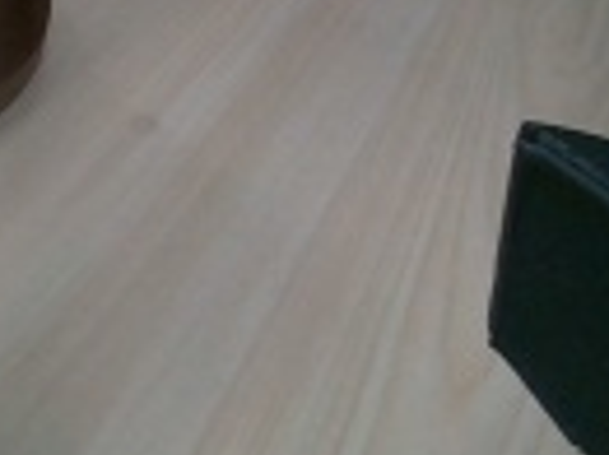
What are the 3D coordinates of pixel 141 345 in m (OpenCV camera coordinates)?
(-0.029, 0.021, 0.183)

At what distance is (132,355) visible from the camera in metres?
0.181

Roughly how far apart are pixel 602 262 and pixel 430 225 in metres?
0.143

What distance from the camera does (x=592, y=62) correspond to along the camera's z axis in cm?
30.8

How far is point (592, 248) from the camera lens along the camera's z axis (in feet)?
0.304

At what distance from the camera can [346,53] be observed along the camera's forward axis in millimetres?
267

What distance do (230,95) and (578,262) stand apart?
153 mm

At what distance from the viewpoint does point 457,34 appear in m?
0.293

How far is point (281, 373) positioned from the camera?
7.54 inches

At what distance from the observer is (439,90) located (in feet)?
0.888

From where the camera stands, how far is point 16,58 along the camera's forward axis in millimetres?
201

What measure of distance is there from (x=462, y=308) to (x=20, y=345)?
93 mm

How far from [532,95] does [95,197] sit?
133mm

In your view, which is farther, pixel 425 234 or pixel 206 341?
pixel 425 234

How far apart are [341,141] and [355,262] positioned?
36mm

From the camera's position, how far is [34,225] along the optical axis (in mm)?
191

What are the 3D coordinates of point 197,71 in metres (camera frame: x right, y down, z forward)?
(-0.025, -0.037, 0.240)

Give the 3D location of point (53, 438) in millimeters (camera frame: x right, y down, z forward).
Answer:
(-41, 35, 164)

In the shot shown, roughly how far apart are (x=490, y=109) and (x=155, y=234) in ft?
0.357
